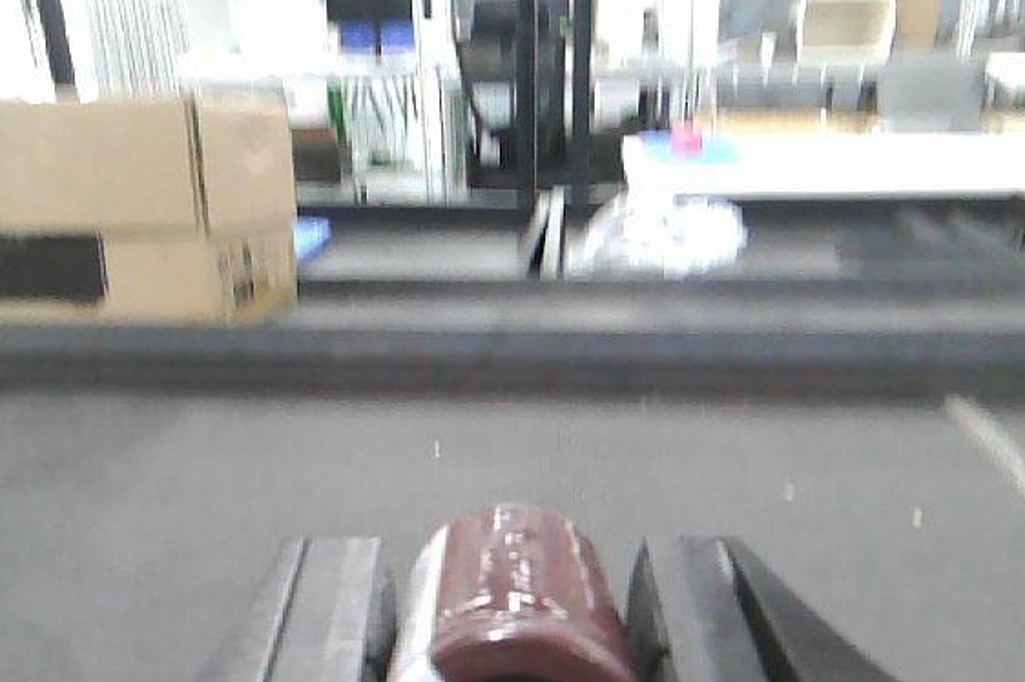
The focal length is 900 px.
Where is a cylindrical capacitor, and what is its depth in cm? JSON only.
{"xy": [506, 589], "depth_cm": 9.6}
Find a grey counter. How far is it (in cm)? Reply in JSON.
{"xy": [146, 496], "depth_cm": 73.7}
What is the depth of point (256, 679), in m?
0.084
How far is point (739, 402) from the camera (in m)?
0.862
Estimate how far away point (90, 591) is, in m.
0.628
